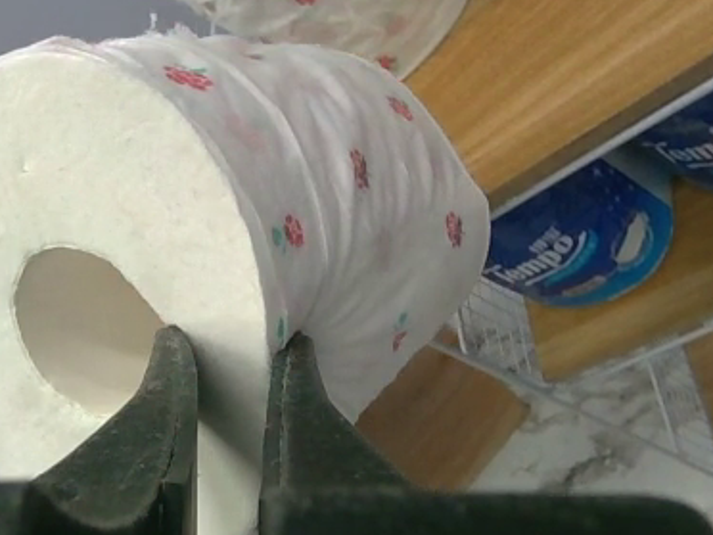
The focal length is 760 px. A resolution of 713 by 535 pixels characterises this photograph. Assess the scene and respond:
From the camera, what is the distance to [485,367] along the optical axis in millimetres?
411

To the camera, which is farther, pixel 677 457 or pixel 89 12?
pixel 677 457

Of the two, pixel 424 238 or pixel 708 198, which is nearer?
pixel 424 238

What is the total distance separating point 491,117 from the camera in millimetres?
306

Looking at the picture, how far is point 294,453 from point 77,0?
57.4 cm

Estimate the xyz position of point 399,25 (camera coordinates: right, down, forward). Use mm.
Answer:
(18, -107, 334)

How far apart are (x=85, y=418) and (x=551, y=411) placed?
622 mm

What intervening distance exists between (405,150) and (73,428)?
0.104 meters

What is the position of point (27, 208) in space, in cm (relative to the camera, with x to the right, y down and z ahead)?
(-6.6, -1.2, 14.5)

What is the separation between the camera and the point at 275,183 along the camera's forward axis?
0.447ft

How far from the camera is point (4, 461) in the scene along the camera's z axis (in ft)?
0.570

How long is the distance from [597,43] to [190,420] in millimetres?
235

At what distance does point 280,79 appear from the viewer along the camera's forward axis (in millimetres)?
158

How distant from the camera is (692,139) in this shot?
33.7 centimetres

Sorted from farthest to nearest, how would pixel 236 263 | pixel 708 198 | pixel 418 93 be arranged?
pixel 708 198
pixel 418 93
pixel 236 263

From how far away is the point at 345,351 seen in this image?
16.6cm

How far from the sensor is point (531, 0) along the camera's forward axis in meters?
0.314

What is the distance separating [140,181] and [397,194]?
0.227ft

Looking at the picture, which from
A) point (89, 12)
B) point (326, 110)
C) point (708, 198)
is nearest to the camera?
point (326, 110)

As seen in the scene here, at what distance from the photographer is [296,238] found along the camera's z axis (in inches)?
5.43

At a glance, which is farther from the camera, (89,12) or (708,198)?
(89,12)

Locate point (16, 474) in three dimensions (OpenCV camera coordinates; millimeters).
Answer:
(-82, 50, 173)

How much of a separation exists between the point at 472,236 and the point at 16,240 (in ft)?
0.429
